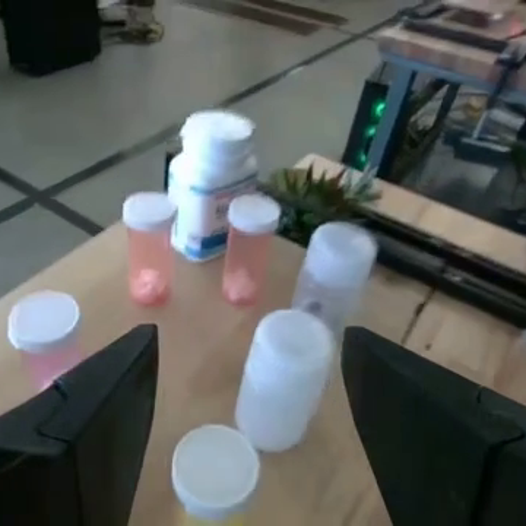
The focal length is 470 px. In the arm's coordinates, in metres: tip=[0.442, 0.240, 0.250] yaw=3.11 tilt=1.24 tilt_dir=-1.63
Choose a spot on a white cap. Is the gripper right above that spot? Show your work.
White cap: pixel (215, 466)
Going straight down, the gripper lands at: (236, 468)
Offset right in the picture ~ -0.007 m
Offset up in the picture ~ 0.001 m
Picture right, in the arm's axes = (cos(yaw), sin(yaw)) = (cos(3.11), sin(3.11)) = (-1.000, 0.032)
Picture up, in the arm's axes = (-sin(yaw), cos(yaw)) = (-0.032, -1.000)
Move = offset right * picture right + offset up * picture up = -0.007 * (-1.000, 0.032) + 0.001 * (-0.032, -1.000) = (0.007, -0.001) m
Target = tip + move = (0.442, 0.240) + (0.007, -0.001) = (0.449, 0.239) m
Distance to move = sqrt(0.007**2 + (-0.001)**2) = 0.007 m
Lined up (within 0.02 m)? 0.007 < 0.02, so yes
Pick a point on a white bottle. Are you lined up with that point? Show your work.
White bottle: pixel (215, 167)
Going straight down, the gripper lands at: (236, 468)
Offset right in the picture ~ -0.009 m
Offset up in the picture ~ 0.175 m
Picture right, in the arm's axes = (cos(yaw), sin(yaw)) = (cos(3.11), sin(3.11)) = (-1.000, 0.032)
Picture up, in the arm's axes = (-sin(yaw), cos(yaw)) = (-0.032, -1.000)
Move = offset right * picture right + offset up * picture up = -0.009 * (-1.000, 0.032) + 0.175 * (-0.032, -1.000) = (0.003, -0.175) m
Target = tip + move = (0.442, 0.240) + (0.003, -0.175) = (0.445, 0.065) m
Distance to move = sqrt(0.003**2 + (-0.175)**2) = 0.175 m
Lined up (within 0.02 m)? 0.175 >= 0.02, so no
